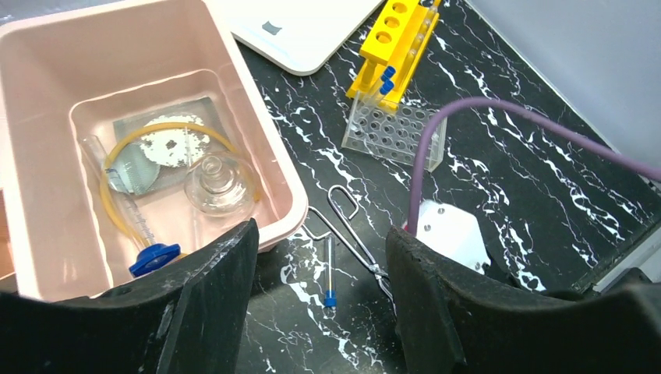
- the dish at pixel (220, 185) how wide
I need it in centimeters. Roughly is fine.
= 8
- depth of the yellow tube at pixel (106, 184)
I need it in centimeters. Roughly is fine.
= 38
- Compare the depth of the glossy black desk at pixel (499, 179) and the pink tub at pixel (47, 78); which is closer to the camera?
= pink tub
